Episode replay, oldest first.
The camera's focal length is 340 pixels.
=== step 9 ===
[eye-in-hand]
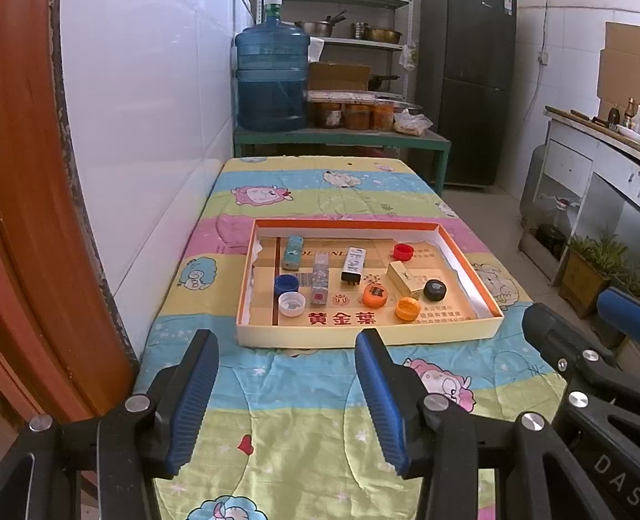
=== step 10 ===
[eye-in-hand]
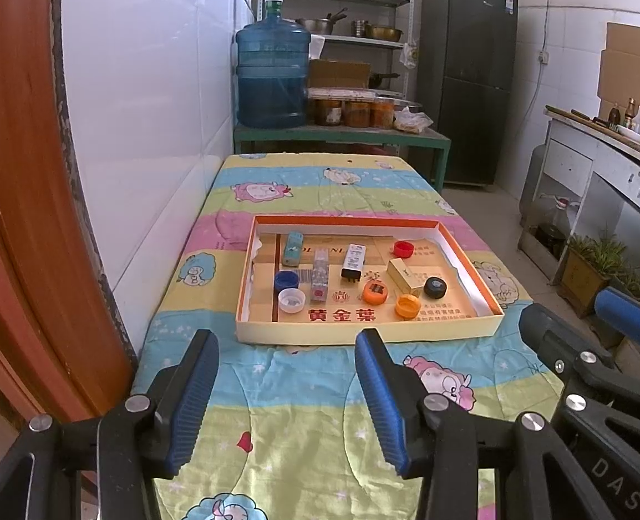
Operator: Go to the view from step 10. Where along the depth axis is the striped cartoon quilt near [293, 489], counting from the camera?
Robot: approximately 21.8 cm
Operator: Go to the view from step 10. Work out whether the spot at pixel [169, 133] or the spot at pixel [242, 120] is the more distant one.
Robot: the spot at pixel [242, 120]
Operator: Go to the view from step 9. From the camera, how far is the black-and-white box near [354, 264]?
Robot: approximately 44.6 cm
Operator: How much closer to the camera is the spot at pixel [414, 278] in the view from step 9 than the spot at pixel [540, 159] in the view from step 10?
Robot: 108.0 cm
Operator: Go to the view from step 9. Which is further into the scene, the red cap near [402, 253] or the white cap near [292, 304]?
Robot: the red cap
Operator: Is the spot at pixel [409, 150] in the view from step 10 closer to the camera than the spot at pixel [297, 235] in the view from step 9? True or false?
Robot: false
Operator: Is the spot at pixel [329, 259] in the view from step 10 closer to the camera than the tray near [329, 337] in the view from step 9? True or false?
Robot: false
